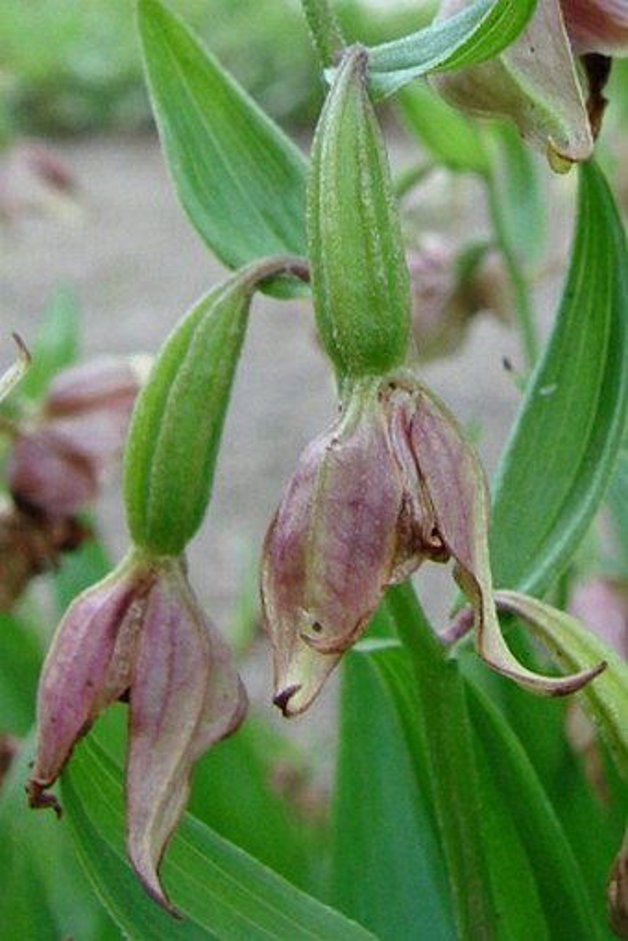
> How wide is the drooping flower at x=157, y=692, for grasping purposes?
1.4 cm.
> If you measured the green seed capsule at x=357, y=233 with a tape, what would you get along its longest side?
2.0 cm.
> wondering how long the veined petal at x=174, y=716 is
2.2 cm.
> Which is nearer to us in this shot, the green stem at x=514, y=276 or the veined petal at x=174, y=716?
The veined petal.
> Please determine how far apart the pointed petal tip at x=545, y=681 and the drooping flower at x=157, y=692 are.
3.6 cm.
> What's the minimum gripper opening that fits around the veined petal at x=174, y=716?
0.7 cm.
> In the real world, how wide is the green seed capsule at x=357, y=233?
0.6 cm.
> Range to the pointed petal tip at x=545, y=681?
17.8 cm.
